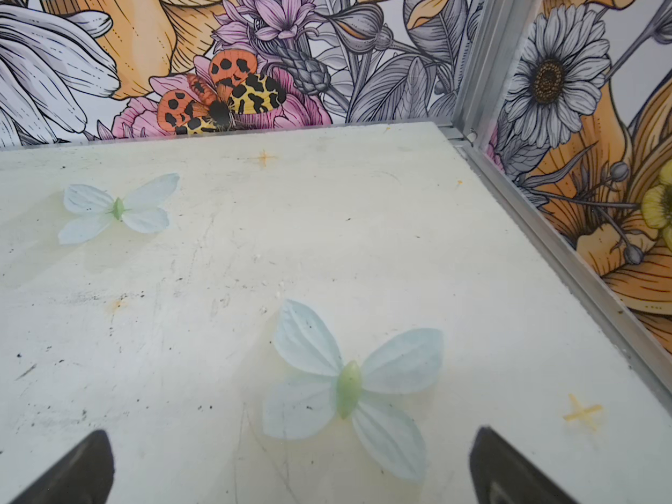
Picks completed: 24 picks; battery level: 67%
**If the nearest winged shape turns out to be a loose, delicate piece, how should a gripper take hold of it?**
Gently, by its central body

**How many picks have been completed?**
24 picks

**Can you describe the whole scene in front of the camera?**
A scuffed white surface holds a pair of pale blue butterfly shapes with green bodies, along with a few small yellow-orange marks. Behind it and to the right are panels with bold floral artwork in orange, pink, purple and grey. Two dark, blurry gripper tips show at the bottom edge.

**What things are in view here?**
Pale blue butterfly shapes, a marked white surface, floral panels, a spotted orange and yellow butterfly-like shape, metal-looking edging and dark gripper tips.

**Would you say pixel x=34, y=353 is behind pixel x=24, y=123, depth-wise, from the camera's view?**
No.

